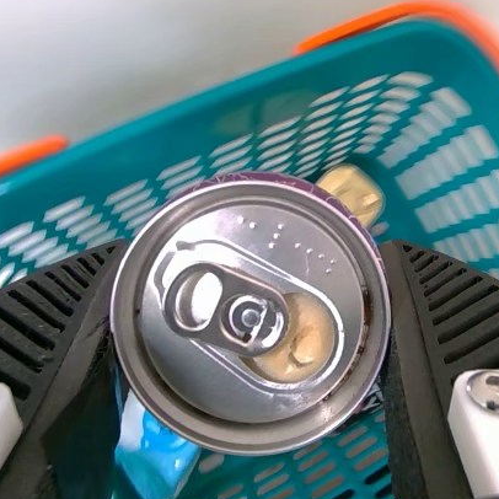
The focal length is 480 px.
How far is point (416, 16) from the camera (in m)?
0.260
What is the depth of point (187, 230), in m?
0.101
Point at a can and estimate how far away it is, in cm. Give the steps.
Pixel: (250, 317)
Endpoints: (250, 172), (250, 454)
Span in the image = 454 - 172 = 282 px
Actual span ≈ 5.8 cm
Distance from the camera = focal length · actual span / span in the image = 480 · 5.8 / 282 = 9.9 cm
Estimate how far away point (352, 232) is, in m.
0.101
